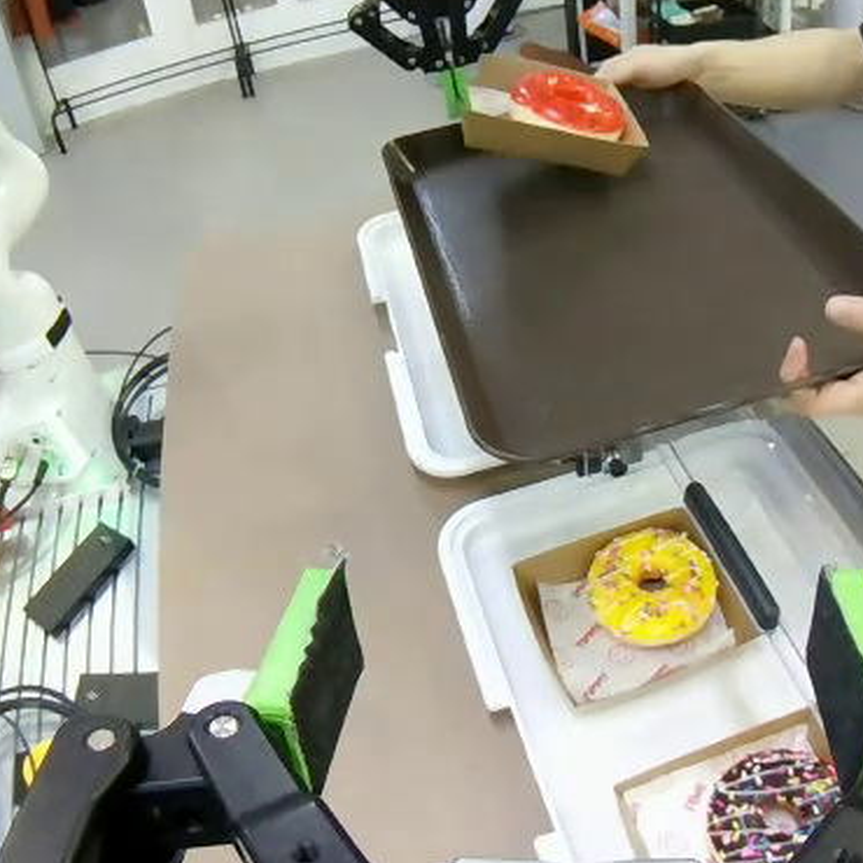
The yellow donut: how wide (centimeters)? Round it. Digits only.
9
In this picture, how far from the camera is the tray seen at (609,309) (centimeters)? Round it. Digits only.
56
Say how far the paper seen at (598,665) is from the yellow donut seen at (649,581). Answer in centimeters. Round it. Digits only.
7
